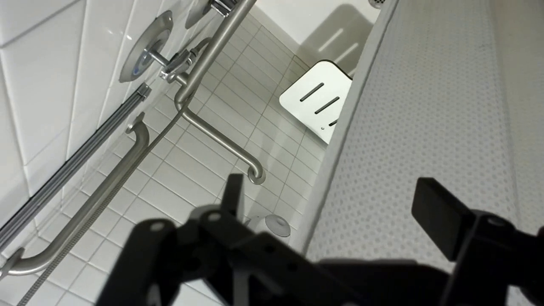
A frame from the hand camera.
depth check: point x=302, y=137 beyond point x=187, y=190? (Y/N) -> Y.
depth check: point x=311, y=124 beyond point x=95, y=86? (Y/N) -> Y.
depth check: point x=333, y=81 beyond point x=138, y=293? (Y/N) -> Y.
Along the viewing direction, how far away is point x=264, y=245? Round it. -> 4 inches or so.
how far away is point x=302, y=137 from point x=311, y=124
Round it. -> approx 3 inches
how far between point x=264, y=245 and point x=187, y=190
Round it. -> I get 44 inches.
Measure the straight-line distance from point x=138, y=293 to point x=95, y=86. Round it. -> ~16 inches
